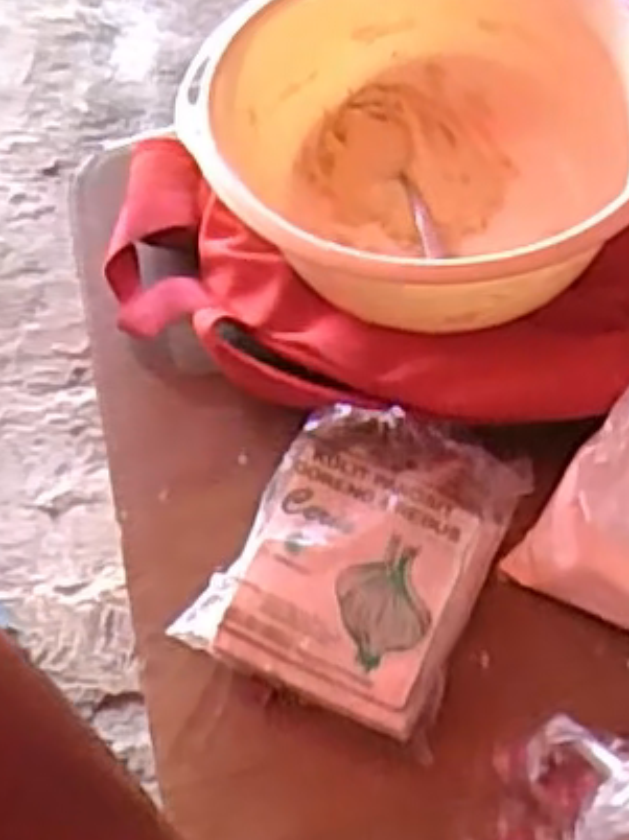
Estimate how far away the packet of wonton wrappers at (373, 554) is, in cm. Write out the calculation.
Edges: (415, 416), (291, 692)
Real size ~ 14.6 cm
Size in pixels = sqrt((415 - 291)**2 + (692 - 416)**2) = 303 px
Focal length ~ 1270 px
Distance = focal length * real size / size in pixels = 1270 * 14.6 / 303 = 61.2 cm
